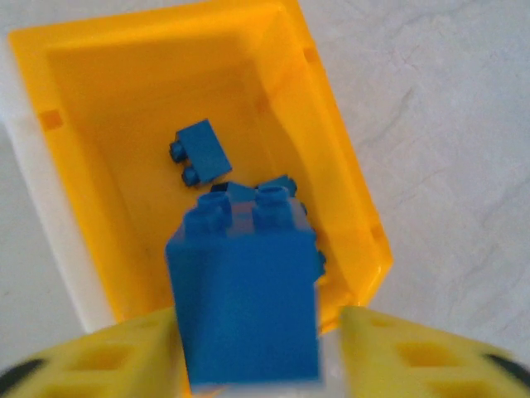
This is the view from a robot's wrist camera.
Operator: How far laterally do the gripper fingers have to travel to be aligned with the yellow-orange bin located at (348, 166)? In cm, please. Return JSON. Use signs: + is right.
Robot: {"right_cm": 4.0}
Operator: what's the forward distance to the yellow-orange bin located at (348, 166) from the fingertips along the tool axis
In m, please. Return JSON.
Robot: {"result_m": 0.075}
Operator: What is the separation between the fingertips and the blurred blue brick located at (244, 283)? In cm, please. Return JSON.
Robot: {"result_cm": 2.2}
